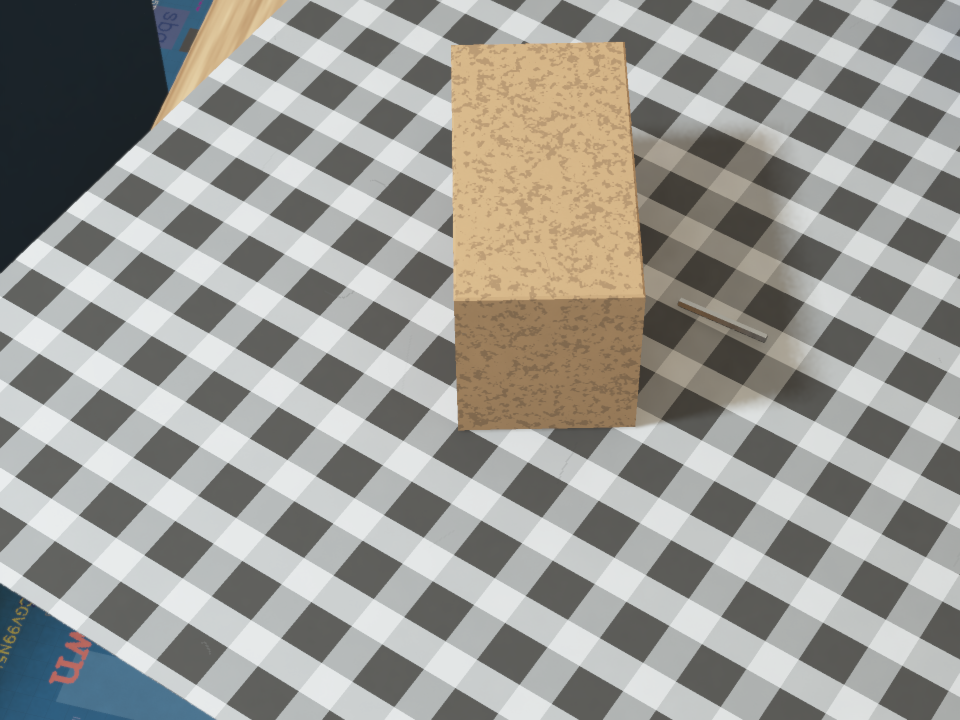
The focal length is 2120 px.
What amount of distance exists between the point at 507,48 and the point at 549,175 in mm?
64

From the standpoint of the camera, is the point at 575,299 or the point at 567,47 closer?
the point at 575,299

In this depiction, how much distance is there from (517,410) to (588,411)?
0.083ft

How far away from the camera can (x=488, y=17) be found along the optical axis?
889 mm

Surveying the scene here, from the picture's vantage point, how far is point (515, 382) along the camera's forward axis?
736 mm

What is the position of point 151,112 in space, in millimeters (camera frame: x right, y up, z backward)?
(-283, 213, -1822)

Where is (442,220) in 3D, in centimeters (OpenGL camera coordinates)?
(-1.5, 5.4, -82.0)

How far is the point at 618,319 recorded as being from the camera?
27.93 inches

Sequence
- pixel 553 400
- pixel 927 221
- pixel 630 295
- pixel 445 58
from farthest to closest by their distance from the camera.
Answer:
pixel 445 58
pixel 927 221
pixel 553 400
pixel 630 295

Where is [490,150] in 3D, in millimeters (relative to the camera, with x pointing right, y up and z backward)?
(4, 73, -740)

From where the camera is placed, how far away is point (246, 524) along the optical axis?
736 millimetres

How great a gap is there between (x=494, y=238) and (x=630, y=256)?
0.046 metres

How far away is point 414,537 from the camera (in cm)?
73.2

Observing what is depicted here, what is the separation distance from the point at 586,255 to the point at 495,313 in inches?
1.44

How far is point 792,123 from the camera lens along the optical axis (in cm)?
85.0

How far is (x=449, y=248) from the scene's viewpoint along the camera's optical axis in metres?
0.812

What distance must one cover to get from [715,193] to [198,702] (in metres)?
0.288

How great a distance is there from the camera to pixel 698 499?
2.429ft

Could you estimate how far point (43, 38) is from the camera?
1.560 meters

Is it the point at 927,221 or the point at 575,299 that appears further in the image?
the point at 927,221

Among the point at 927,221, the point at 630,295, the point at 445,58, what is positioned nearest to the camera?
the point at 630,295

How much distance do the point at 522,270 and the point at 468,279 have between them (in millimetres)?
18
